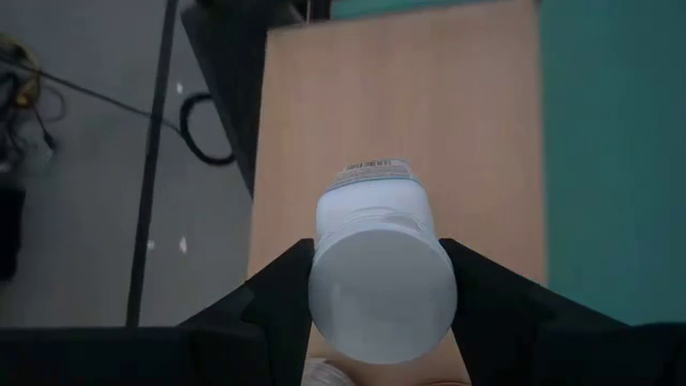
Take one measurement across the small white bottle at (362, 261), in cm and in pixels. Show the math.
Real size ≈ 3.2 cm
Edge pixels: (313, 261), (449, 261)
Size in pixels = 449 - 313 = 136 px
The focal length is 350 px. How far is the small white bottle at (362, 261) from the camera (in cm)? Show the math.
Depth = focal length × real size / size in pixels = 350 × 3.2 / 136 = 8.2 cm
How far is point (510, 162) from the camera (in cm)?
21.7
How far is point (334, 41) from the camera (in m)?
0.264
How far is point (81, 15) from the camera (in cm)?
191.5
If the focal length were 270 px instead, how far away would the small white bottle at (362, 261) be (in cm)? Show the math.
Depth = focal length × real size / size in pixels = 270 × 3.2 / 136 = 6.4 cm
